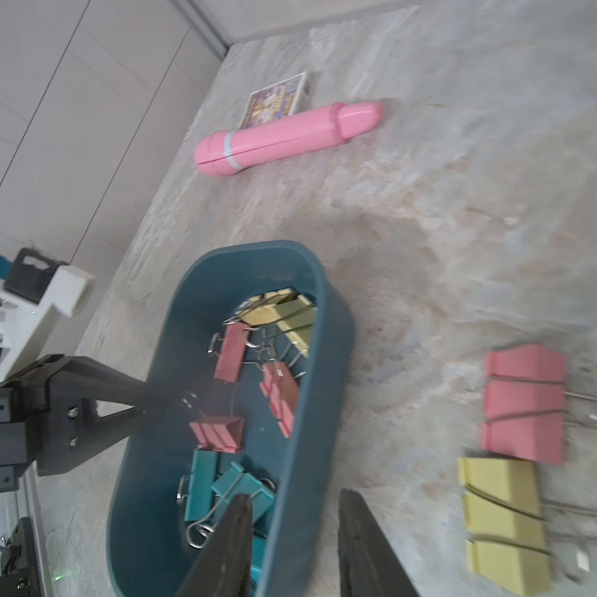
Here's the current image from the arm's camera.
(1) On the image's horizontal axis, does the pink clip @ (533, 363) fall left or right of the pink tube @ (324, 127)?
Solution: right
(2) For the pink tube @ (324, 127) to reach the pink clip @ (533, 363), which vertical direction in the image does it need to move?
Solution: down
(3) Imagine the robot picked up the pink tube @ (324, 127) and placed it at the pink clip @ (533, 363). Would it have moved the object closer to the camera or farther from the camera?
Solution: closer
